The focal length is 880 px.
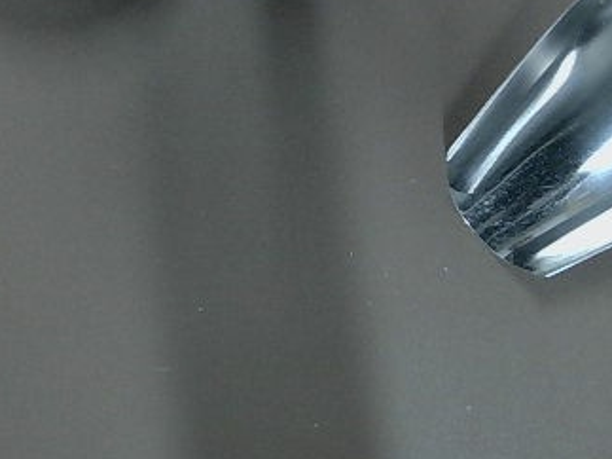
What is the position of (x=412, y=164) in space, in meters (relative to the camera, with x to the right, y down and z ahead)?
(0.048, -0.030, 0.395)

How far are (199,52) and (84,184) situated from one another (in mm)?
82

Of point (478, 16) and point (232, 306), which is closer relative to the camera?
point (478, 16)

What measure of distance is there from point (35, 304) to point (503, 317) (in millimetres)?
217

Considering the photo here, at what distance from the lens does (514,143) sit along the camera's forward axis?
1.203 ft

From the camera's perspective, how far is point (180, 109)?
1.352 feet

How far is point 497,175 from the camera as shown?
37.3 centimetres

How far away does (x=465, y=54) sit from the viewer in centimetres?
38.7

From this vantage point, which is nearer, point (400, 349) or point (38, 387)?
point (400, 349)

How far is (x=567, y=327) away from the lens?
0.388m

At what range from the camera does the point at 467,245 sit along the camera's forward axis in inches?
15.49

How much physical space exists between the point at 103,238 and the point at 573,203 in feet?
0.705

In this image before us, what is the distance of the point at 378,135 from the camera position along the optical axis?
0.397m

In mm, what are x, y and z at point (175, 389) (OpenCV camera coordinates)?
(-59, 73, 421)

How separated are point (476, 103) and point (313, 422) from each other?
0.163 m

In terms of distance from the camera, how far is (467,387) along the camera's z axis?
0.398 m

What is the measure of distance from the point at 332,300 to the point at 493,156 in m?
0.099

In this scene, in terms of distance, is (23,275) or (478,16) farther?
(23,275)

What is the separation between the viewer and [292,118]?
1.323 ft

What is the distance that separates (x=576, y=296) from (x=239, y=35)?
0.195 meters

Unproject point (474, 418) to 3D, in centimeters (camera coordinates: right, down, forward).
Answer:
(7.6, 8.5, 39.8)
